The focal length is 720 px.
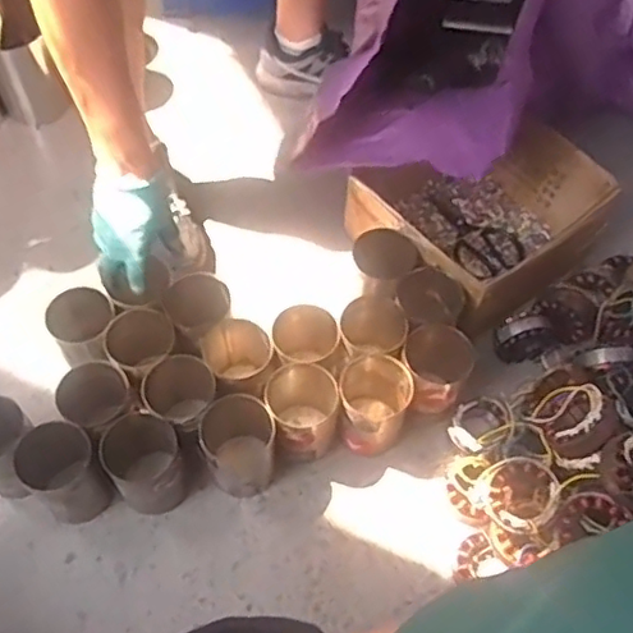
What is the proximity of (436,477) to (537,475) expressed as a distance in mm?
142

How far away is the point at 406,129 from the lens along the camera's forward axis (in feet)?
3.632

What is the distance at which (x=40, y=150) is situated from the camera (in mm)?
1361

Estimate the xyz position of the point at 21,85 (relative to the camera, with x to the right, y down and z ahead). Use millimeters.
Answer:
(-519, -405, 1286)

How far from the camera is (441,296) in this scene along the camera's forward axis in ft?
3.506

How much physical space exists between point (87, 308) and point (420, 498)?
1.692 ft

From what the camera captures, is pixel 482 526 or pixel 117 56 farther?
pixel 482 526

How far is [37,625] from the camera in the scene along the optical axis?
0.864m

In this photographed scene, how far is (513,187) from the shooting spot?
1.244 metres

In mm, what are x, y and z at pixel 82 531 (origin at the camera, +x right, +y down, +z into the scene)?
(-307, 282, 924)

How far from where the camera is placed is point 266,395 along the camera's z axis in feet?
3.009

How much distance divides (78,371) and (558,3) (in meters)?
0.784

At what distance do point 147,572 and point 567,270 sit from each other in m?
0.738

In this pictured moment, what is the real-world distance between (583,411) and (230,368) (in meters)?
0.498

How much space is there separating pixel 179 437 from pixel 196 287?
215mm

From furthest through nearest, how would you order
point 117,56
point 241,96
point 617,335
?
point 241,96, point 617,335, point 117,56

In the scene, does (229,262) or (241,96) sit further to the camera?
(241,96)

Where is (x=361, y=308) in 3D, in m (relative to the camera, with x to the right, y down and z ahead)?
(0.063, -0.010, 1.023)

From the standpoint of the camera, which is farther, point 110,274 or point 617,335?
point 617,335

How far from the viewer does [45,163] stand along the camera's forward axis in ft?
4.519

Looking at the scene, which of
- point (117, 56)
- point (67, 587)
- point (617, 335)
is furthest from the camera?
point (617, 335)

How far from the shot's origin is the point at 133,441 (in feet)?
2.969

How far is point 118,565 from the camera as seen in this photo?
35.66 inches
